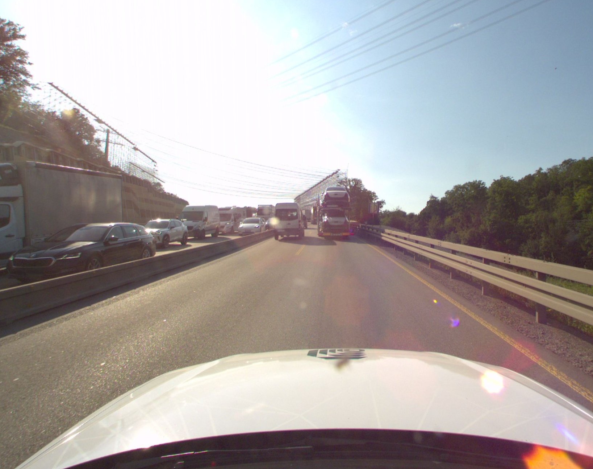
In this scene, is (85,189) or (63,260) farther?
(85,189)

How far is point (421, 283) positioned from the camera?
7.94m

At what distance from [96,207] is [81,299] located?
8325 mm

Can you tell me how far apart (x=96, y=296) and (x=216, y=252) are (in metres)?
7.96

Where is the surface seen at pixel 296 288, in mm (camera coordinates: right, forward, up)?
(45, 7691, -1147)

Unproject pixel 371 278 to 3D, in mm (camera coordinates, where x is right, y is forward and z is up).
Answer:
(1906, 8729, -1083)

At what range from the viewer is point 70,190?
1298 centimetres

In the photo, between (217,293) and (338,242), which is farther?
(338,242)

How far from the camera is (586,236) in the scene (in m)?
60.5

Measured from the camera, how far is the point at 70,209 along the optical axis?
42.7 feet

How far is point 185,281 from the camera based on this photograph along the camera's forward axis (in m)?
9.00

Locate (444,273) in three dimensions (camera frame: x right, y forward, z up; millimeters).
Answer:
(4145, 9437, -1068)

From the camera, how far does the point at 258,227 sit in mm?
31732

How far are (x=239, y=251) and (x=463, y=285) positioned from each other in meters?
11.1

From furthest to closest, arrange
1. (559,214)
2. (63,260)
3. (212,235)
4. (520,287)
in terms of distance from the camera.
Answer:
(559,214) > (212,235) > (63,260) > (520,287)

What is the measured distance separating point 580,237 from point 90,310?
79.1 metres

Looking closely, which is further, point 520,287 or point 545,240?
point 545,240

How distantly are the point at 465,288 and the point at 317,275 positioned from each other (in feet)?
12.2

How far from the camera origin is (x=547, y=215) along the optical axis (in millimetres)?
71422

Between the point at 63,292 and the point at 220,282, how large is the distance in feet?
9.83

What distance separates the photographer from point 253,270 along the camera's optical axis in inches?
420

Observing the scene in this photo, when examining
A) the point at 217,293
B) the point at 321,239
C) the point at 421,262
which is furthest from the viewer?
the point at 321,239

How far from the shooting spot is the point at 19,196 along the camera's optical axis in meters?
11.1
